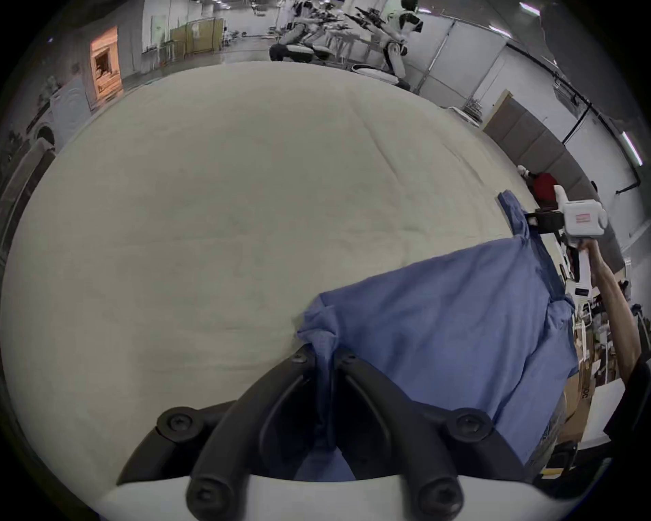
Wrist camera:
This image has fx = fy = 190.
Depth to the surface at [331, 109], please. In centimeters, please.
25.5 centimeters
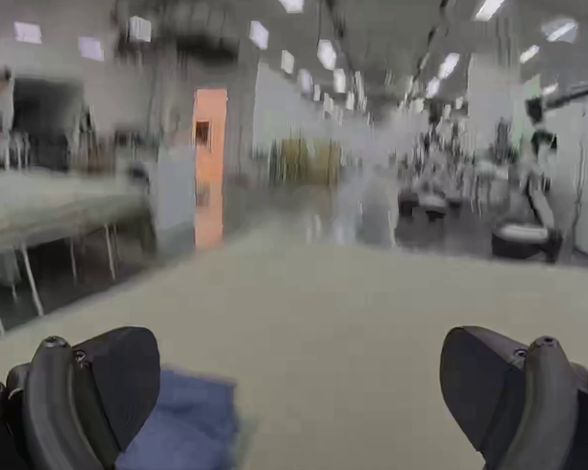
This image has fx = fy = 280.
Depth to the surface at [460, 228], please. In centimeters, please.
354.2 centimeters
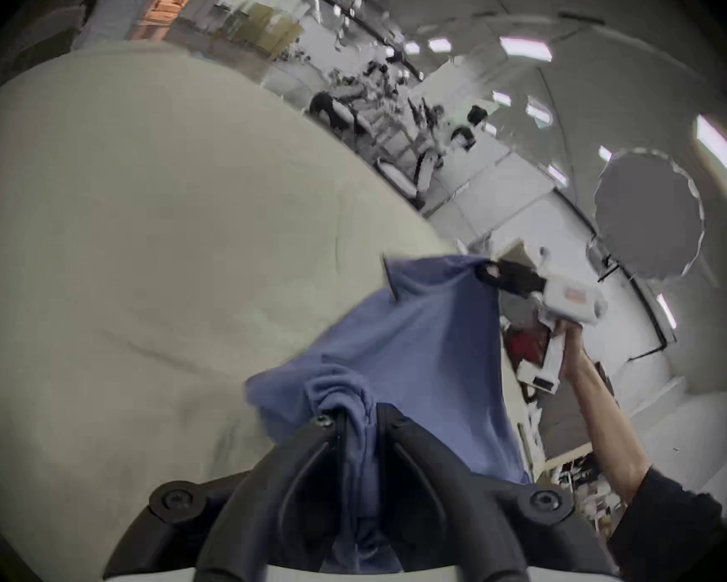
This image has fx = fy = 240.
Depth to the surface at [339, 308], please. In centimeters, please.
26.2 centimeters
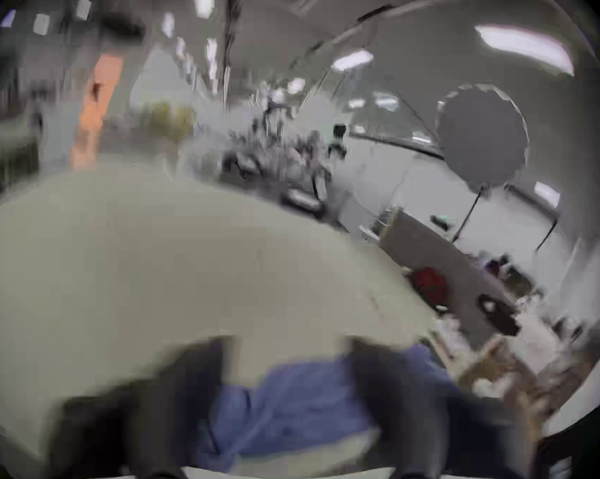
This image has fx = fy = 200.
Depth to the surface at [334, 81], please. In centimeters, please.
488.3 centimeters
